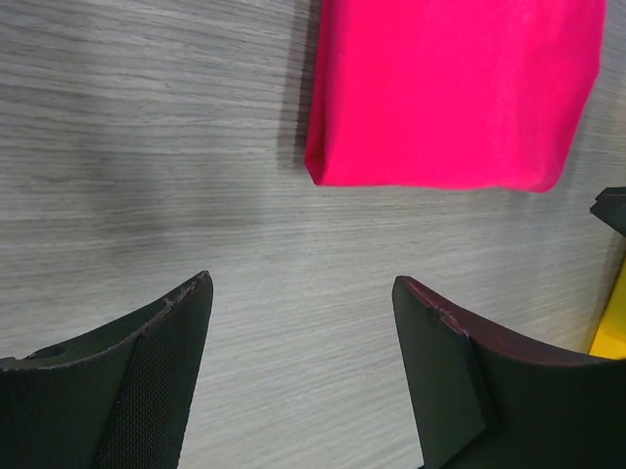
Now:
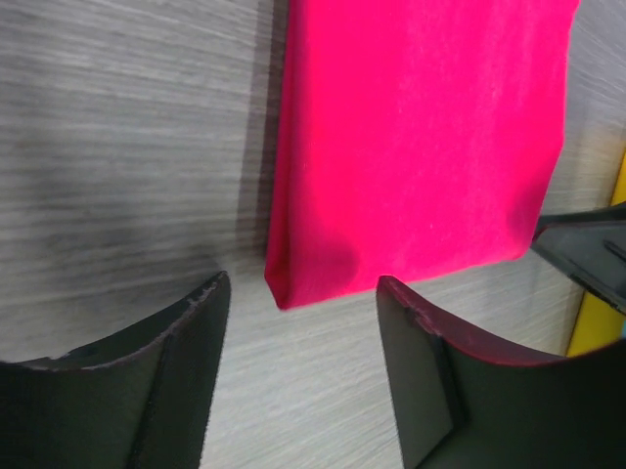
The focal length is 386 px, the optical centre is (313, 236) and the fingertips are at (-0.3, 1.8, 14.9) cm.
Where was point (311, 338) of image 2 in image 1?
[342, 231]
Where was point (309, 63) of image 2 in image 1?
out of view
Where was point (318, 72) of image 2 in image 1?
out of view
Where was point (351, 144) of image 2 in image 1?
[381, 46]
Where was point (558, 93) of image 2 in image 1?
[597, 22]
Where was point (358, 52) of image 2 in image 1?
out of view
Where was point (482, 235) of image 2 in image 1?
[507, 157]
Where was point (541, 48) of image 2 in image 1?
out of view
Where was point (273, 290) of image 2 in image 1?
[310, 172]
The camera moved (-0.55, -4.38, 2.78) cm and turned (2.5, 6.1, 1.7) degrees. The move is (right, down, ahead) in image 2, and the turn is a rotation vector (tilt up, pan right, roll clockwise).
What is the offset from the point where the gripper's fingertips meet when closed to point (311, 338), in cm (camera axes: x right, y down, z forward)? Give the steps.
In image 1: (342, 231)
Lens distortion: small
Without the rotation = (342, 231) rotated by (-2.5, -6.1, -1.7) degrees = (301, 248)
Parallax in y = 248 - 338 = -90 px
Pixels from centre = 248 - 236 = 12 px
Depth = (focal length * move down - pixels from centre * move ahead) / parallax = (386 * (-4.38) - 12 * 2.78) / (-90) = (-1690.68 - 33.36) / (-90) = -1724.04 / (-90) = 19.2 cm
Right of the camera = (x - centre x) * depth / focal length = (311 - 313) * 19.2 / 386 = -0.1 cm
Down from the camera = (y - centre y) * depth / focal length = (338 - 236) * 19.2 / 386 = 5.1 cm
Offset = (right, down, depth) - fingertips = (-0.1, 5.1, 19.2) - (-0.3, 1.8, 14.9) = (0.2, 3.3, 4.3) cm
Is that point where the fingertips would close? no
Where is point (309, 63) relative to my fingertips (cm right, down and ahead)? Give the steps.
In image 1: out of view, so can't triangulate
Estimated depth ≈ 13.8 cm
Right of the camera = (x - centre x) * depth / focal length = (309 - 313) * 13.8 / 386 = -0.1 cm
Down from the camera = (y - centre y) * depth / focal length = (63 - 236) * 13.8 / 386 = -6.2 cm
Offset = (right, down, depth) - fingertips = (-0.1, -6.2, 13.8) - (-0.3, 1.8, 14.9) = (0.2, -8.0, -1.1) cm
Is that point where the fingertips would close? no
